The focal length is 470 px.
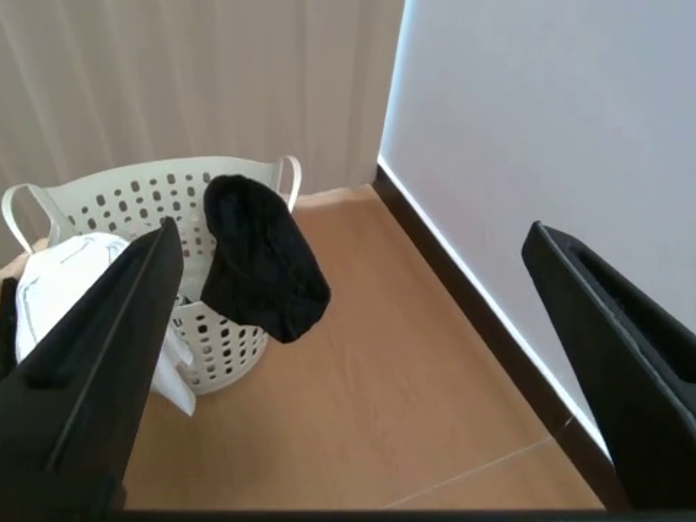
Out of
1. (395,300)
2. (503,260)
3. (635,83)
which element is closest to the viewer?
(635,83)

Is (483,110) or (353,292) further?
(353,292)

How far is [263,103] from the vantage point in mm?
1085

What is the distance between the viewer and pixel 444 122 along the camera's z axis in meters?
1.025

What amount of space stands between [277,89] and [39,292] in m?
0.677

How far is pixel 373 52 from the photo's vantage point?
1097 millimetres

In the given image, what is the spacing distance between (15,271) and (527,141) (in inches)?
45.09

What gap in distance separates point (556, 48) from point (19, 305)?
85.9 centimetres

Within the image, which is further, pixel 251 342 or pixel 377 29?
pixel 377 29

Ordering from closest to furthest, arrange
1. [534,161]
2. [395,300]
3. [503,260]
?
[534,161] < [503,260] < [395,300]

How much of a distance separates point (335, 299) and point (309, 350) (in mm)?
151

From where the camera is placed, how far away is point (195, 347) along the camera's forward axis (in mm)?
735

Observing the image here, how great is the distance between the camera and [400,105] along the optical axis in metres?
1.166

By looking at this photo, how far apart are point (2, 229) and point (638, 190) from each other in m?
1.242

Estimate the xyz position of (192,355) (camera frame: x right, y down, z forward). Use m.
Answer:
(-0.237, 0.144, 0.706)

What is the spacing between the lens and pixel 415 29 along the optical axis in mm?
1038

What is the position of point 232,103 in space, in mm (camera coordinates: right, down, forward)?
(-261, -355, 1054)

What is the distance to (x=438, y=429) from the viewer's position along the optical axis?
0.889 metres

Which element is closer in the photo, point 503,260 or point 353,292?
point 503,260

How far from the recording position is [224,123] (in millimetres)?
1081

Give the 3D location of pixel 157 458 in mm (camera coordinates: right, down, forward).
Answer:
(-335, 348, 811)

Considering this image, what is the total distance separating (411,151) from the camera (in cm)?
118.2

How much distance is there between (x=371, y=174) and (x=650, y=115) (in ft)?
2.685
